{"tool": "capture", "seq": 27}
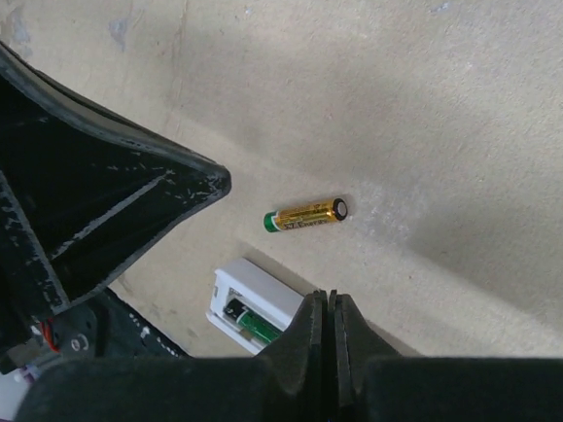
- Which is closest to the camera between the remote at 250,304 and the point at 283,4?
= point at 283,4
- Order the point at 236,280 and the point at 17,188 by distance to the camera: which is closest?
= point at 17,188
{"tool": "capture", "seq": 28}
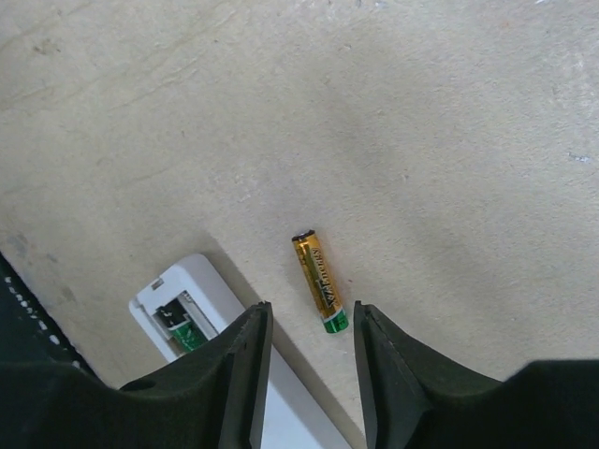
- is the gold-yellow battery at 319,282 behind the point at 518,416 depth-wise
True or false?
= true
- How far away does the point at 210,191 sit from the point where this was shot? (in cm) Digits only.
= 17.8
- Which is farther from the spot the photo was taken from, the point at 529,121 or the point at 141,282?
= point at 141,282
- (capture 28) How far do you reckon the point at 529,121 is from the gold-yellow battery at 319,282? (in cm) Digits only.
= 9.8
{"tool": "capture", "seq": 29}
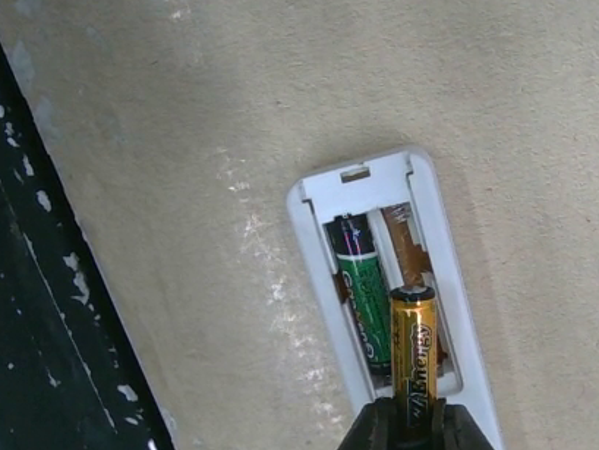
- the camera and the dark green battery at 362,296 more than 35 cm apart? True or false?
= false
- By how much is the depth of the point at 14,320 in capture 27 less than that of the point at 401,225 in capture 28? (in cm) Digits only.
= 3.5
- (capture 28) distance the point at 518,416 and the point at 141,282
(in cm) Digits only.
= 18.6
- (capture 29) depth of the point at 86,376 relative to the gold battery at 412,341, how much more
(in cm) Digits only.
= 5.9
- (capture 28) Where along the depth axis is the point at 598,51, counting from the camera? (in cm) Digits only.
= 13.2
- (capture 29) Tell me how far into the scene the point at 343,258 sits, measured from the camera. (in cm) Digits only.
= 15.5
